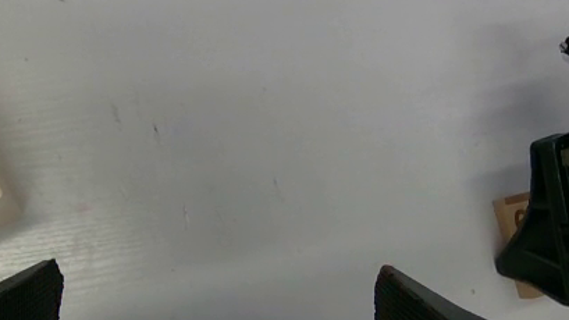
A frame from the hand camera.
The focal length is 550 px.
**You're trying to reach the pale tan board at pixel (511, 208). Move left or right? Answer in a sentence.**
With the gripper as reference, the pale tan board at pixel (511, 208) sits to the right.

**70 millimeters forward along the gripper axis — would that still leave it short of the pale tan board at pixel (511, 208)? Yes or no?**
Yes.

